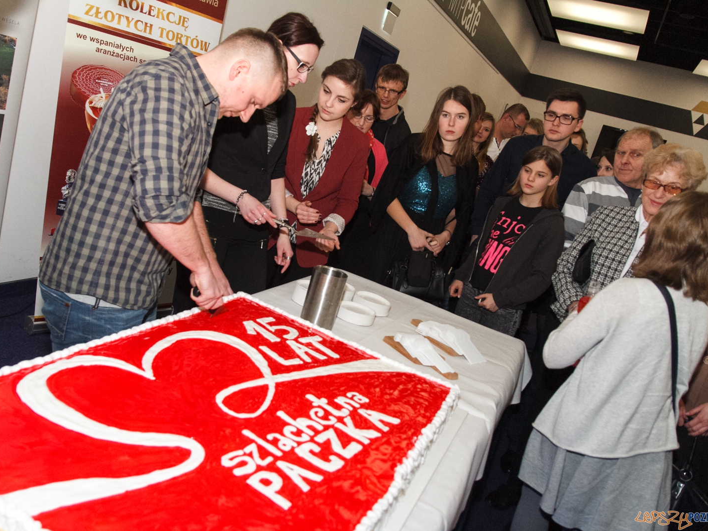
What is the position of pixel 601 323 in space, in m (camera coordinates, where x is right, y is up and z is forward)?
(0.72, -0.17, 1.50)

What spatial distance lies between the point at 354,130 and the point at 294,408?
5.96 feet

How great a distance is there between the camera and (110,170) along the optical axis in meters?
1.23

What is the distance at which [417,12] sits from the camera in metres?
5.50

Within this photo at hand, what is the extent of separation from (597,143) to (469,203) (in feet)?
32.2

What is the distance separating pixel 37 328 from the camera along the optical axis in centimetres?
266

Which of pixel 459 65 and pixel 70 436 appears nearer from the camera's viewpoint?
pixel 70 436

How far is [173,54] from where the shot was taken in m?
1.26

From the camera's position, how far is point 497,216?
271cm

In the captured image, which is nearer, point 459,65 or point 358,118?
point 358,118

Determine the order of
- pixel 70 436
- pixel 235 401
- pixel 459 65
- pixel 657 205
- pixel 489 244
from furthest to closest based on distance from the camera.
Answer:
pixel 459 65 → pixel 489 244 → pixel 657 205 → pixel 235 401 → pixel 70 436

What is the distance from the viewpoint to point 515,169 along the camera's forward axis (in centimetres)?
317

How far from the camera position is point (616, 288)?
1.51 meters

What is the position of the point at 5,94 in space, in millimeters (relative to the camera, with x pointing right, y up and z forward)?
(-1610, 791, 2302)

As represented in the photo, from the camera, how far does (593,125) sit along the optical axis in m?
11.4

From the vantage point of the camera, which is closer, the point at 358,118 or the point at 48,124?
the point at 48,124

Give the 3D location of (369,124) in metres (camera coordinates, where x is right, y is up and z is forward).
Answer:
(0.10, 0.92, 3.33)

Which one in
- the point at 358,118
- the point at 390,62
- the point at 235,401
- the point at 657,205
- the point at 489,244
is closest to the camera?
the point at 235,401

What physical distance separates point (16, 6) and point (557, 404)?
9.06 ft

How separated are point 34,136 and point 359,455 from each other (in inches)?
101

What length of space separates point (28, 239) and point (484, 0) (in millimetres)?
6851

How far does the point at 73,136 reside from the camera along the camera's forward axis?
267cm

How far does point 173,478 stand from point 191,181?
0.81 m
